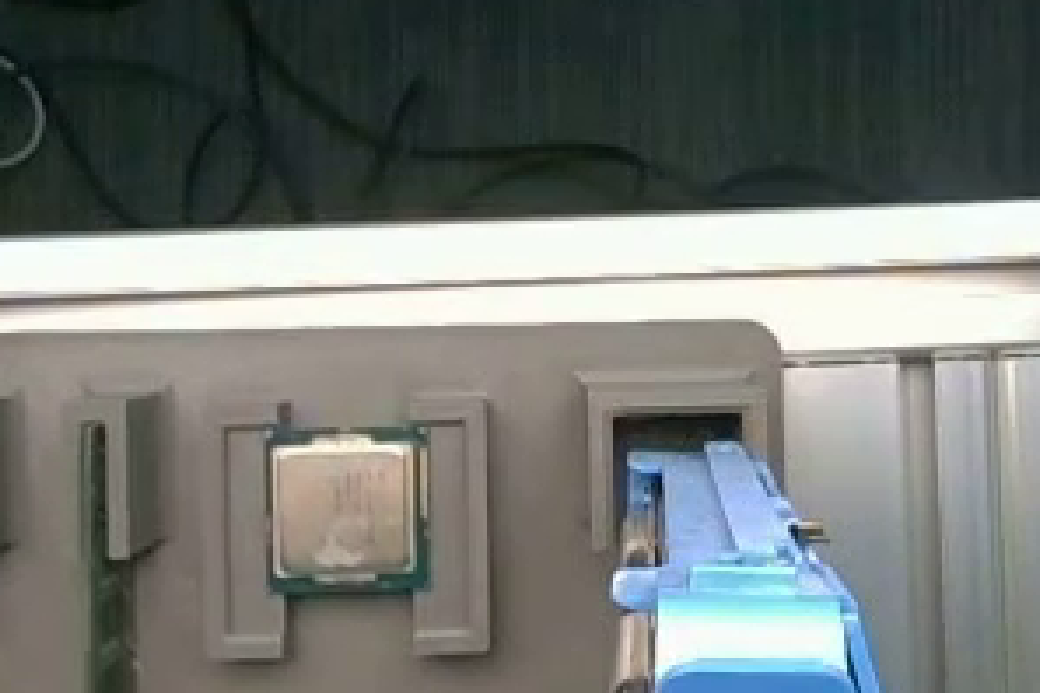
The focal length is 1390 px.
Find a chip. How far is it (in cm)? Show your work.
Pixel: (348, 491)
Opposite edges: (348, 432), (348, 589)
Span in the image = 589 - 432 = 157 px
Real span ≈ 3.6 cm
Depth = focal length · real span / span in the image = 1390 · 3.6 / 157 = 31.9 cm
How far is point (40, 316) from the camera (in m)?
0.332
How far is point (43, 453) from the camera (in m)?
0.322
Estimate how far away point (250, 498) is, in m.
0.316
